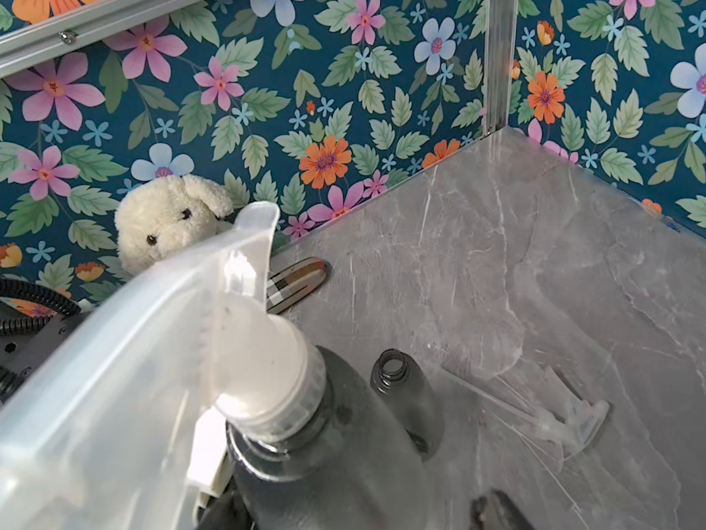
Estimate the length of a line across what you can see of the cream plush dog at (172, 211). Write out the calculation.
True size ≈ 14.9 cm
Edges: (118, 240), (222, 186)
Size in the image = √((222 − 118)² + (240 − 186)²) = 117 px
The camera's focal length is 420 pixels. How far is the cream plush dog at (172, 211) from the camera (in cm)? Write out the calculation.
Distance from the camera = focal length × true size ÷ size in the image = 420 × 14.9 ÷ 117 = 53.5 cm
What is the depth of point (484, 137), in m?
0.86
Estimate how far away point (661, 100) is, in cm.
58.1
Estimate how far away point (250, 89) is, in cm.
62.9
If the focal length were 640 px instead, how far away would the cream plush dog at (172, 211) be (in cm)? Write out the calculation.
Distance from the camera = focal length × true size ÷ size in the image = 640 × 14.9 ÷ 117 = 81.5 cm
